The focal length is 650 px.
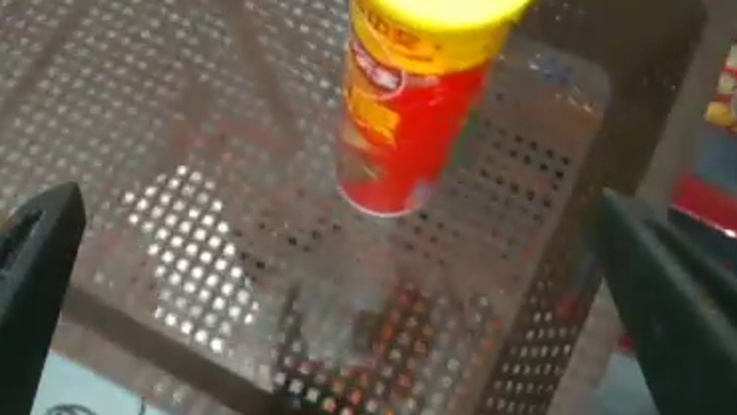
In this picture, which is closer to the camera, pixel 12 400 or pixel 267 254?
pixel 12 400

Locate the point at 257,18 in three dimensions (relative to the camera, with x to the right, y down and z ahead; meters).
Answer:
(-0.077, -0.129, 0.450)

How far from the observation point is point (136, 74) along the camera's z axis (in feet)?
1.40

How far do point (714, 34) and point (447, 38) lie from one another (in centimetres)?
23.1

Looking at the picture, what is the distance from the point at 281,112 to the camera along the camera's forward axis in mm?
426

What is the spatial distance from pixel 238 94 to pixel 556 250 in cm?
22.1

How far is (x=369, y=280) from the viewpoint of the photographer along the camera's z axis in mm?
398

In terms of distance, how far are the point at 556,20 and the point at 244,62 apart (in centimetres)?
20.0

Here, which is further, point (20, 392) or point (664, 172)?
point (664, 172)

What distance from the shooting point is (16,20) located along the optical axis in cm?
43.0

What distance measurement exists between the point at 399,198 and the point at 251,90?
12.6 centimetres

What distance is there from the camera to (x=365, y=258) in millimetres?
402

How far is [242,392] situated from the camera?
0.36 meters

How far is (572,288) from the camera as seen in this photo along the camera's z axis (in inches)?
14.16

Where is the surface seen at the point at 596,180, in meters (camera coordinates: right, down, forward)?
(0.132, -0.015, 0.406)

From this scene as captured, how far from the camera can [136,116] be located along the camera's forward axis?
1.374ft

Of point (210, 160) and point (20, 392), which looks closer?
point (20, 392)

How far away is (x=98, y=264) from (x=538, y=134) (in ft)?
0.94

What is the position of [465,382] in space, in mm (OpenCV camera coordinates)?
(54, 101, 381)

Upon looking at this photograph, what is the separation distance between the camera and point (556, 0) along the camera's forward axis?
1.385 feet

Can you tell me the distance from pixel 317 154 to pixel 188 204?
0.289 ft
